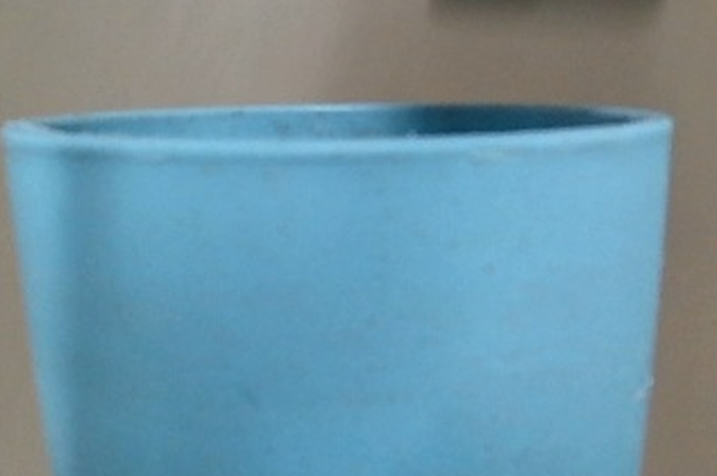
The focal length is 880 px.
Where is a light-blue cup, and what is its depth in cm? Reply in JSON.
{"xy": [343, 338], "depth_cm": 9.0}
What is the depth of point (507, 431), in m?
0.100
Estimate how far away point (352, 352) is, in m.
0.091
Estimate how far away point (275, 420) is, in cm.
9.3
